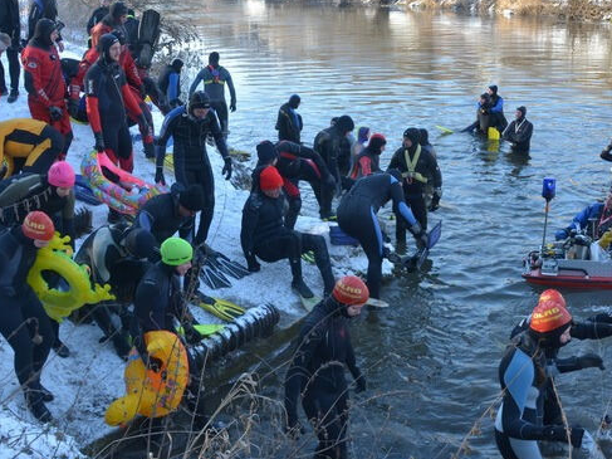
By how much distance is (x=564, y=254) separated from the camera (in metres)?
9.26

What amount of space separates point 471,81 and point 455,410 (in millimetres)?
17395

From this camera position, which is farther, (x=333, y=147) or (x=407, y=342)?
(x=333, y=147)

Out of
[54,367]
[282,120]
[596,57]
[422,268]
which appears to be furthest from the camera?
[596,57]

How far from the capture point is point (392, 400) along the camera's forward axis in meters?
6.81

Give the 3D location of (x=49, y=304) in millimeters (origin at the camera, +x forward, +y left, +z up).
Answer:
(5905, 1995, -587)

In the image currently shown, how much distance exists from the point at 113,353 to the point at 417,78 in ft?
59.9

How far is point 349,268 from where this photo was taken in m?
9.41

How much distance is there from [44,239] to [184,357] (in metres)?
1.32

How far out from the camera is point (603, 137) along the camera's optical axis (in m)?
15.8

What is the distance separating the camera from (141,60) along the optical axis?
42.0ft

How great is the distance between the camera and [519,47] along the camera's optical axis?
30.0 m

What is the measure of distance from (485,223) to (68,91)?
20.6 feet

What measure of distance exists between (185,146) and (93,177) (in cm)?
113

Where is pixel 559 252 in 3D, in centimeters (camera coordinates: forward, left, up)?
(935, -324, -29)

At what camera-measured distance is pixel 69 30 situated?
2335 cm

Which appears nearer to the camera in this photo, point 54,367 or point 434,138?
point 54,367

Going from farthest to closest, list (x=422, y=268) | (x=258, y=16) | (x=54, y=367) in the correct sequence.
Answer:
(x=258, y=16) > (x=422, y=268) > (x=54, y=367)

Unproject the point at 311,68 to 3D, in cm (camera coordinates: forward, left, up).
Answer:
(2589, -19, 562)

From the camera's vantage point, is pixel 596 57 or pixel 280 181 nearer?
pixel 280 181

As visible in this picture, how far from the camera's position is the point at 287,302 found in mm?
8421

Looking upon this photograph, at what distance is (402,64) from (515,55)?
15.7 ft

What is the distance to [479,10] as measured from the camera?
44791 mm
